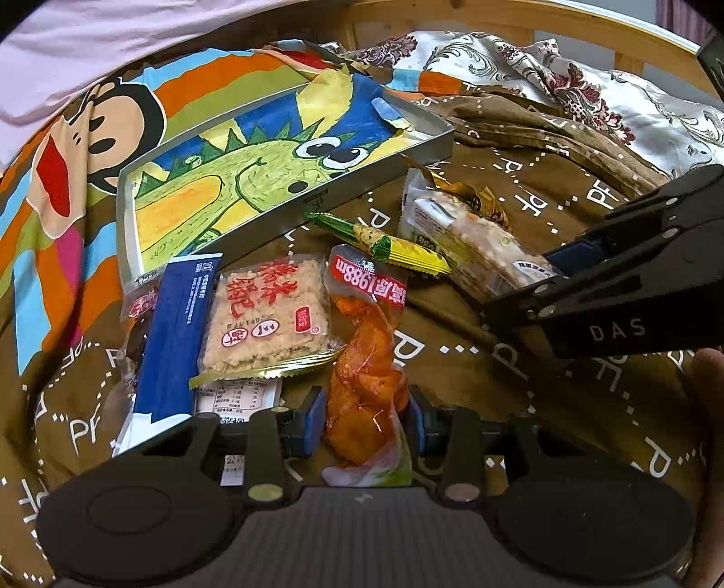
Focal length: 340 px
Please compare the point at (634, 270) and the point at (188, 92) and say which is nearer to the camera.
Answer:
the point at (634, 270)
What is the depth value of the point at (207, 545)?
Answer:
4.1 cm
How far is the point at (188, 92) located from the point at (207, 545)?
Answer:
60.1 cm
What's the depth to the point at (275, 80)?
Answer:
44.5 cm
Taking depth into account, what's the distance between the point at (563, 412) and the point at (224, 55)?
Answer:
70.5 cm
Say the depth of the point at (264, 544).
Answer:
4.5 cm
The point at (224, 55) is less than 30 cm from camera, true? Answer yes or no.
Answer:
no
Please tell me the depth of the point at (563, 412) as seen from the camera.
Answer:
15.2 cm
